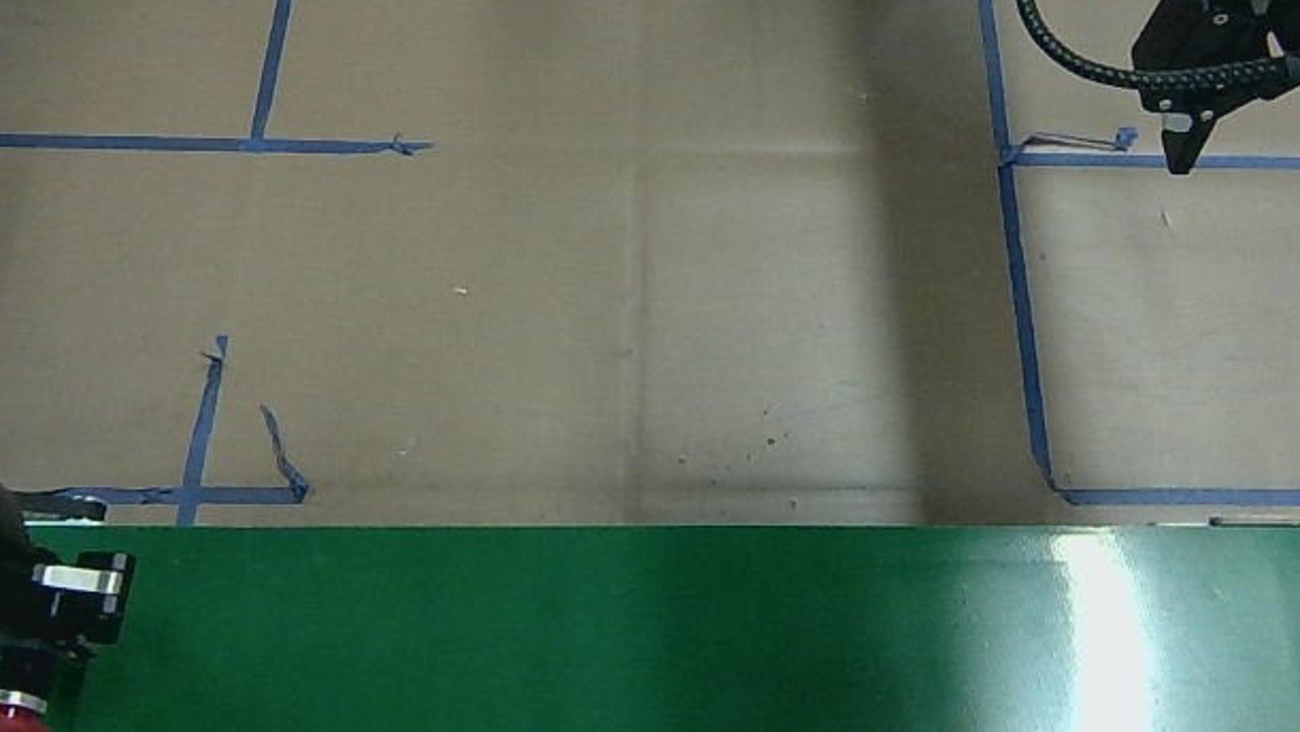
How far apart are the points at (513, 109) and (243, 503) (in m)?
0.308
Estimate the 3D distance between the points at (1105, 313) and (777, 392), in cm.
21.6
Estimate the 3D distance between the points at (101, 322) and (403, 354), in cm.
18.4
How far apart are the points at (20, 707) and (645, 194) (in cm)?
46.0
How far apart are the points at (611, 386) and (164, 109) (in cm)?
36.2
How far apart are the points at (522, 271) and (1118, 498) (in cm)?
38.7
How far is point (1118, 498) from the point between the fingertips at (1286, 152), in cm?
32.2
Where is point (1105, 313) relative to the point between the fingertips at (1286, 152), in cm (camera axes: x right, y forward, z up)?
0.6, 33.4, -7.4
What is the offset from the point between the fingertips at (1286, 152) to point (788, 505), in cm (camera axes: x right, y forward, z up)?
-19.5, 25.5, -18.3
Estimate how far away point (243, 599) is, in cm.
74.5
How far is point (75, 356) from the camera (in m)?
0.883
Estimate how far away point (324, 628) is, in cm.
74.3
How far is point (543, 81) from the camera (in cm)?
99.6
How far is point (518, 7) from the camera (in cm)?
103.1
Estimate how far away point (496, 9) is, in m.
1.028
